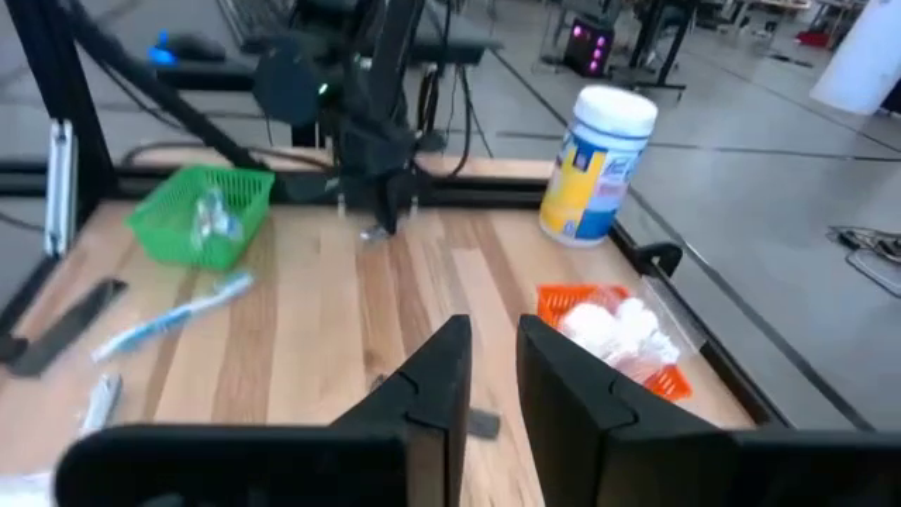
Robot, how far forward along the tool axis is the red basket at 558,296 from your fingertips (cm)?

38.2

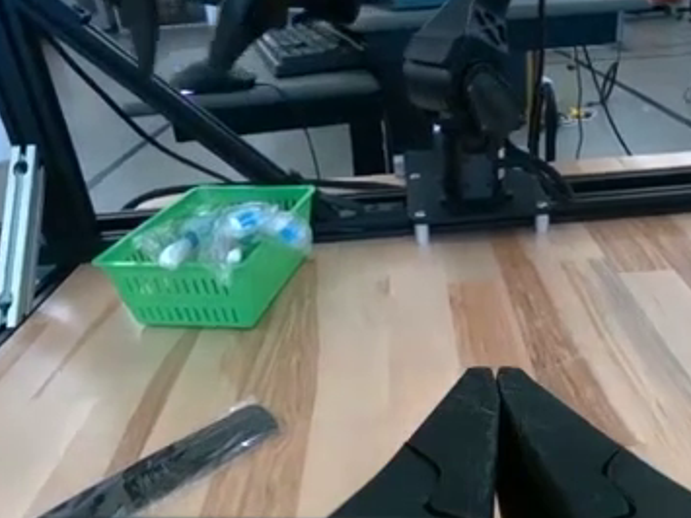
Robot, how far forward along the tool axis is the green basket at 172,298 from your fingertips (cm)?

30.1

